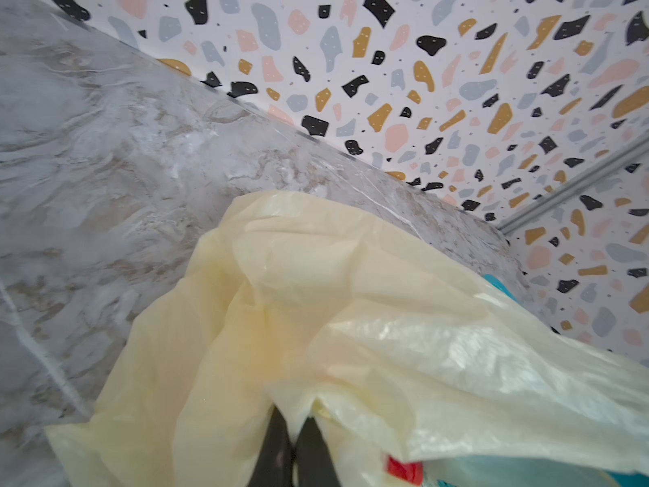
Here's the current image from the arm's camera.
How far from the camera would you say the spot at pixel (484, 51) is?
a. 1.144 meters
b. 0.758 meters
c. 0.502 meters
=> c
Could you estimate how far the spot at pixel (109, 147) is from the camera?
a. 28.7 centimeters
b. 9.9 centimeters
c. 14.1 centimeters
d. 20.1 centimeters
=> a
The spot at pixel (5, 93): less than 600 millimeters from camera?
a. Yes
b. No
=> a
